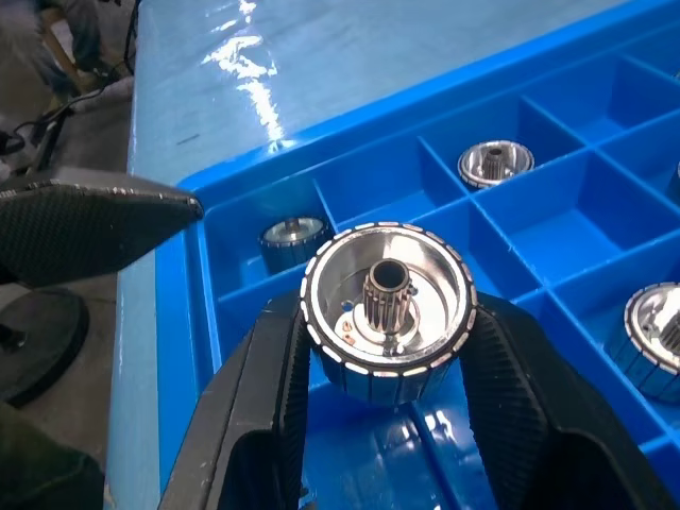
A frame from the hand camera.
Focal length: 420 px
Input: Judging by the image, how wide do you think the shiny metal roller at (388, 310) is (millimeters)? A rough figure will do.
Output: 35mm.
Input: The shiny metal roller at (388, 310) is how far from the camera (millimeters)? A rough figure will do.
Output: 83mm.
